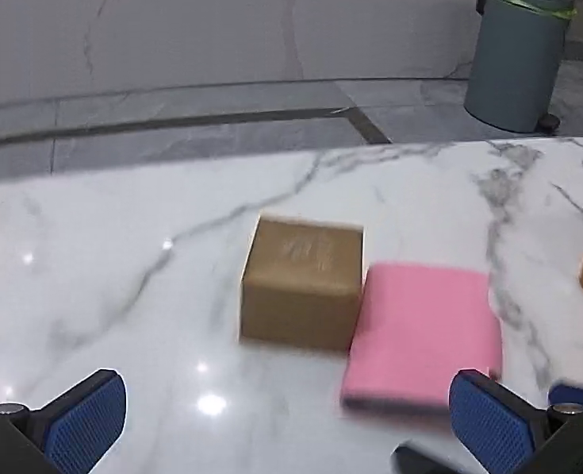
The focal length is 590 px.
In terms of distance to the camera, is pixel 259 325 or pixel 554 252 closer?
pixel 259 325

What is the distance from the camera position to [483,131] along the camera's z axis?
1.497 m

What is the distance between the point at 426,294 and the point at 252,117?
47.13 inches

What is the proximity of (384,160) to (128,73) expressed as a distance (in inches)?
47.57

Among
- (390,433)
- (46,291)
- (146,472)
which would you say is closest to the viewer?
(146,472)

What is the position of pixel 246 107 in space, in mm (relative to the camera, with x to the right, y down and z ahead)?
(-116, -332, 1493)

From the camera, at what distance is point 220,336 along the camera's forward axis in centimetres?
30.9

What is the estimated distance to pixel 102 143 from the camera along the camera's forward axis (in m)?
1.304

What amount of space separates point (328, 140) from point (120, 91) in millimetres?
604

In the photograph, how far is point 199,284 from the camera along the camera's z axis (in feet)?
1.115

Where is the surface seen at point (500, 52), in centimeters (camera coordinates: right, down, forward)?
(54.5, -48.0, 142.6)

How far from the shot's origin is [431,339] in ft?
0.916

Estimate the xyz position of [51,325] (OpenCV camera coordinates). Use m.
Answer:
(-0.131, 0.048, 0.302)

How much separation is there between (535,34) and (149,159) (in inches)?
39.20

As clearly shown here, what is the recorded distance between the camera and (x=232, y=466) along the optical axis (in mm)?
245

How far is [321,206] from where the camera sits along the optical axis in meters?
0.418

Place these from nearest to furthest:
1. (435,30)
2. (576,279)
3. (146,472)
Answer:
(146,472), (576,279), (435,30)

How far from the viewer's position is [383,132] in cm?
142.8

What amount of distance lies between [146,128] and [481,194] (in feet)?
3.518

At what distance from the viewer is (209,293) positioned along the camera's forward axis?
335mm

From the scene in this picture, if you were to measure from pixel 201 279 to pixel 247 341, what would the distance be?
0.188ft
